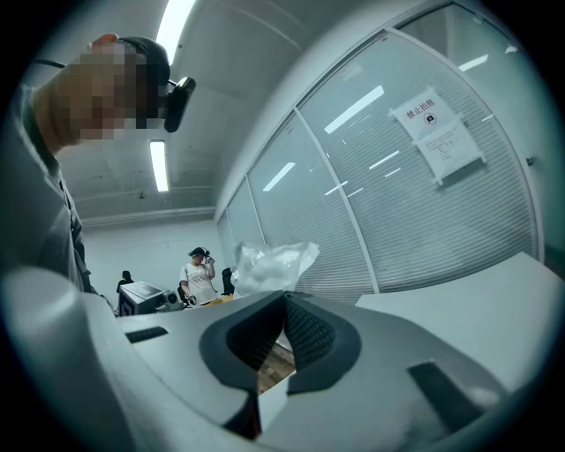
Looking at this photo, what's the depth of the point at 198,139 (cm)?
204.9
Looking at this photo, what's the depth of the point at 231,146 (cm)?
207.9
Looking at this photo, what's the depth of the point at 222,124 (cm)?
193.0
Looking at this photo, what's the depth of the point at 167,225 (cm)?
284.9
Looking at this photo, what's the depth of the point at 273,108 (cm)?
121.0
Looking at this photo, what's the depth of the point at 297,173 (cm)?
112.2
